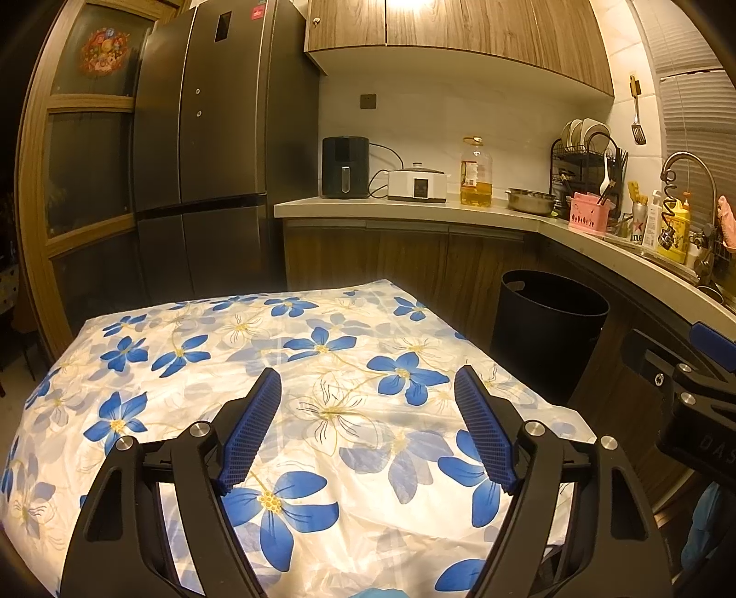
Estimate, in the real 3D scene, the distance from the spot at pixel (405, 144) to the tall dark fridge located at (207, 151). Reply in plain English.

979 mm

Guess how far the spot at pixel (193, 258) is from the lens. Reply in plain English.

Close to 975 mm.

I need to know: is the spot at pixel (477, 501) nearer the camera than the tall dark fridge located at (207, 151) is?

yes

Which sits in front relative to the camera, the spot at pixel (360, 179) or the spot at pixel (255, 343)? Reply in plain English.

the spot at pixel (255, 343)

